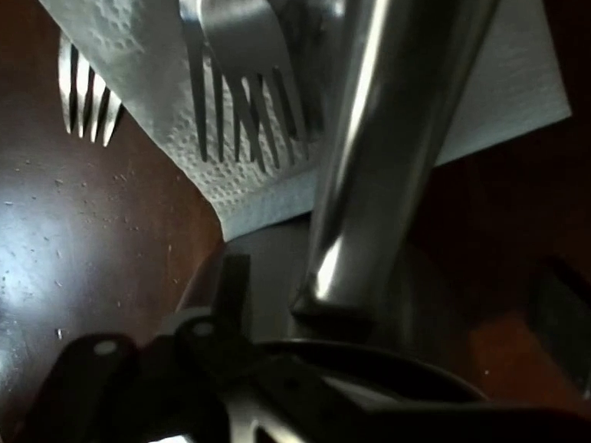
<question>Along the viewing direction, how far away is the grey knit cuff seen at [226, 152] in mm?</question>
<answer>Not found.</answer>
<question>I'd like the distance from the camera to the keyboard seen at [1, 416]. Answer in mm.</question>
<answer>No keyboard in this image.</answer>
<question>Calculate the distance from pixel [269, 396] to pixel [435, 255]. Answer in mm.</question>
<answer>188</answer>
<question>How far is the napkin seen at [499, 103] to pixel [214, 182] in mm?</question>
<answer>116</answer>
